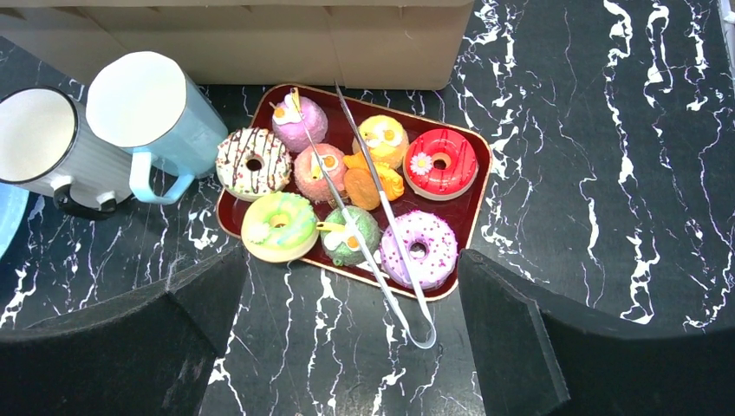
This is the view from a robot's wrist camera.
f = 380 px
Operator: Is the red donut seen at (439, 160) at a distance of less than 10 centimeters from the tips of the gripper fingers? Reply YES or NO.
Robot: NO
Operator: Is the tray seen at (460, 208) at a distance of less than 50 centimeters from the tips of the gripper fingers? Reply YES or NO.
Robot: YES
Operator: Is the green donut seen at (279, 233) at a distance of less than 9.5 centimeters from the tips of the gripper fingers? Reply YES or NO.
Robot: NO
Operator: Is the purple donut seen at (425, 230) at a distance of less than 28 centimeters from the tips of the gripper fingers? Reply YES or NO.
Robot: YES
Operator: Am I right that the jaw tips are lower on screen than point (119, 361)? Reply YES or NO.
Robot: NO
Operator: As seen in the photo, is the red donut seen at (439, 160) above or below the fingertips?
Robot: above
